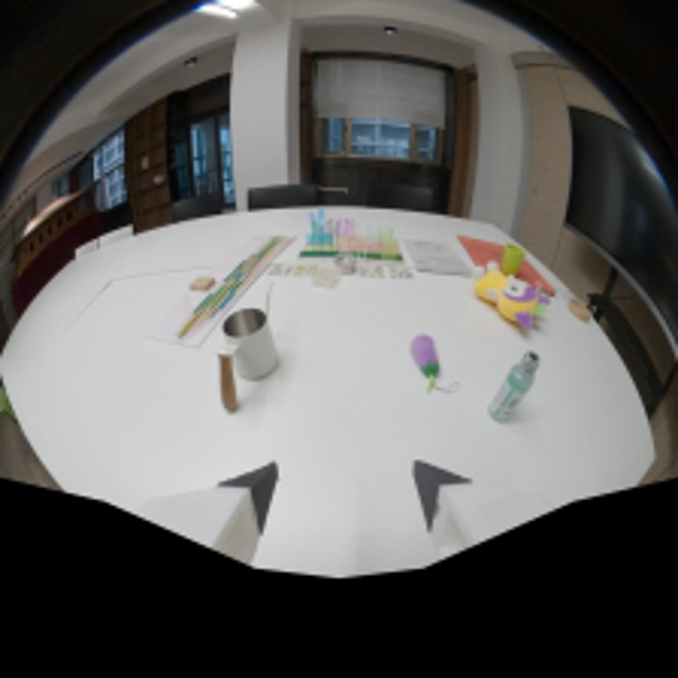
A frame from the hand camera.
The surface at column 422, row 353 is 0.026 m above the table.
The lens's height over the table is 0.309 m.
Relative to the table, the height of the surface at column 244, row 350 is 0.060 m.
